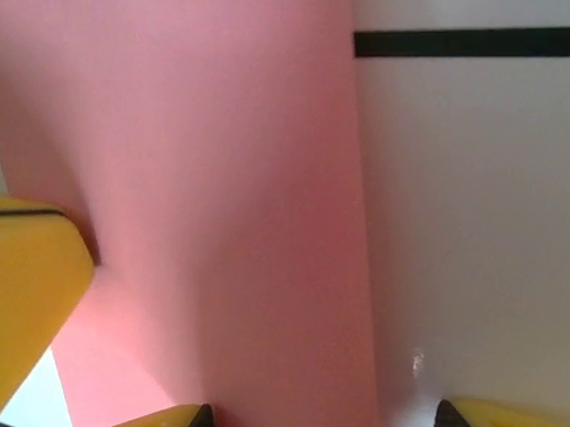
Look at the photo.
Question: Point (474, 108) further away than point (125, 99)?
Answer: no

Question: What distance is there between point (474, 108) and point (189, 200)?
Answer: ~5.5cm

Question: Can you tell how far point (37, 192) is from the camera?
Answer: ~11.9cm

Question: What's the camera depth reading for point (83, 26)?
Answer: ~10.2cm

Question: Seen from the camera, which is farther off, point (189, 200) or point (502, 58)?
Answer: point (189, 200)

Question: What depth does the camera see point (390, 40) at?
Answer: ~7.9cm

